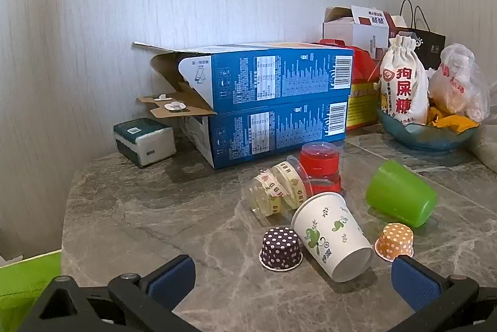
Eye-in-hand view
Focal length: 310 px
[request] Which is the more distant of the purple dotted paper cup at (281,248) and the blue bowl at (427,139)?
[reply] The blue bowl.
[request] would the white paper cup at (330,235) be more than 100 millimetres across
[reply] No.
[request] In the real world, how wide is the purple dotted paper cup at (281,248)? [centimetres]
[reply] About 4.4 centimetres.
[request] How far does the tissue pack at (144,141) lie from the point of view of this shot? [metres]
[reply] About 0.532 metres.
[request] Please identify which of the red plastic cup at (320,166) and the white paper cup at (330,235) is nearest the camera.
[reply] The white paper cup.
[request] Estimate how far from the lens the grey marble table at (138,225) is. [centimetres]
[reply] About 39.1 centimetres.
